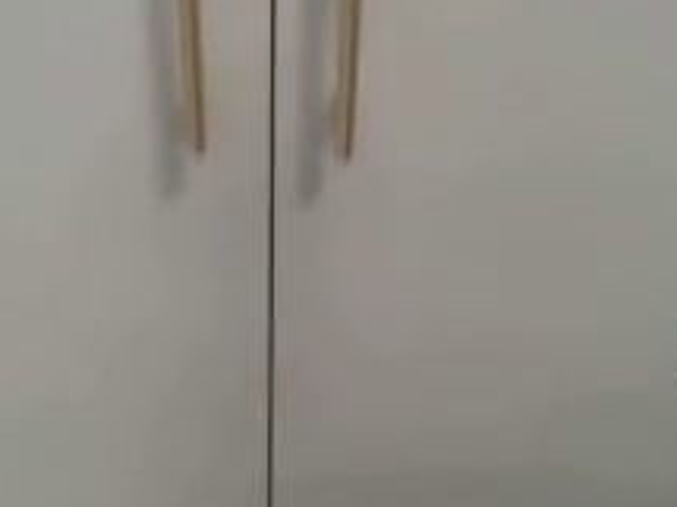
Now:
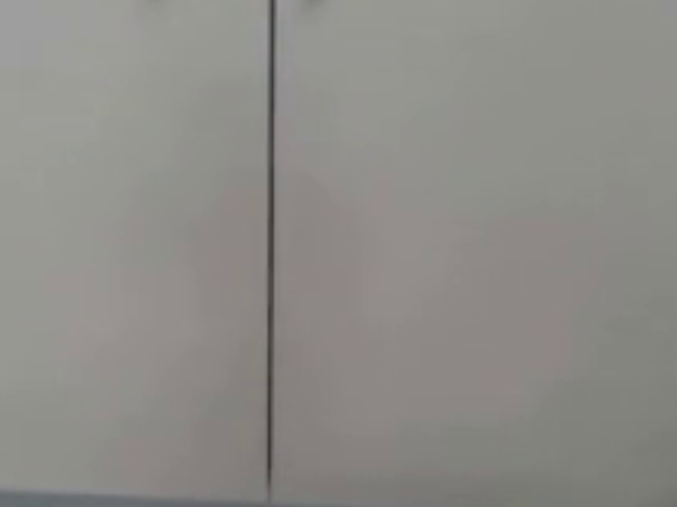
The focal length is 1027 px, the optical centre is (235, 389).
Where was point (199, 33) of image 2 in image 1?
[209, 220]
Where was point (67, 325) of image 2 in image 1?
[88, 447]
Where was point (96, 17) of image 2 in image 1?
[118, 206]
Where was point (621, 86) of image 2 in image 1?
[580, 266]
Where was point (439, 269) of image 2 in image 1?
[421, 406]
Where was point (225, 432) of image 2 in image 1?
out of view
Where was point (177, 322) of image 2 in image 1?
[188, 446]
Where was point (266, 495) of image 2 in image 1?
out of view
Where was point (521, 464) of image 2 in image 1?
out of view
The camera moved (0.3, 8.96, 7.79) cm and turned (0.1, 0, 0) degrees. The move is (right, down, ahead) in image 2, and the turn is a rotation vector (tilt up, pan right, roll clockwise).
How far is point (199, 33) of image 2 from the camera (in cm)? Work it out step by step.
Same point in image 1: (209, 220)
Lens distortion: small
Without the rotation = (209, 220) rotated by (-0.1, 0, 0) degrees = (209, 222)
Shift in y = 222 - 33 = 189 px
Pixels from centre = 222 - 389 = -167 px
Depth = (focal length × move down - pixels from centre × move ahead) / shift = (1027 × 8.96 - (-167) × 7.79) / 189 = (9201.92 - (-1300.93)) / 189 = 10502.85 / 189 = 55.6 cm
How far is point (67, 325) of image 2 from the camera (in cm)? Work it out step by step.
Same point in image 1: (88, 447)
Lens distortion: small
Without the rotation = (88, 447) rotated by (-0.1, 0, 0) degrees = (88, 449)
Shift in y = 449 - 325 = 124 px
Pixels from centre = 449 - 389 = 60 px
Depth = (focal length × move down - pixels from centre × move ahead) / shift = (1027 × 8.96 - 60 × 7.79) / 124 = (9201.92 - 467.4) / 124 = 8734.52 / 124 = 70.4 cm
